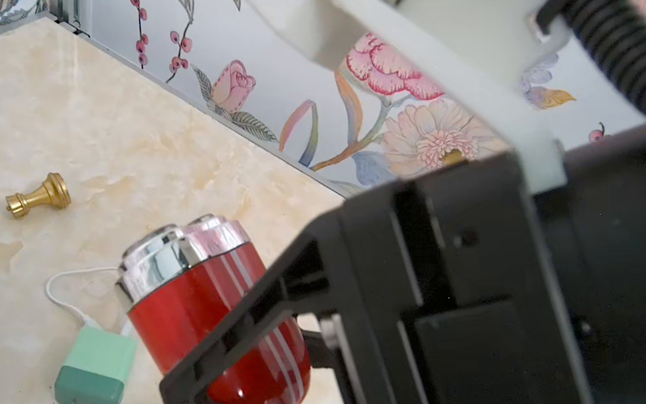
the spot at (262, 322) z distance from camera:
98 mm
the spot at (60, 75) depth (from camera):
493 mm
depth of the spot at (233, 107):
632 mm
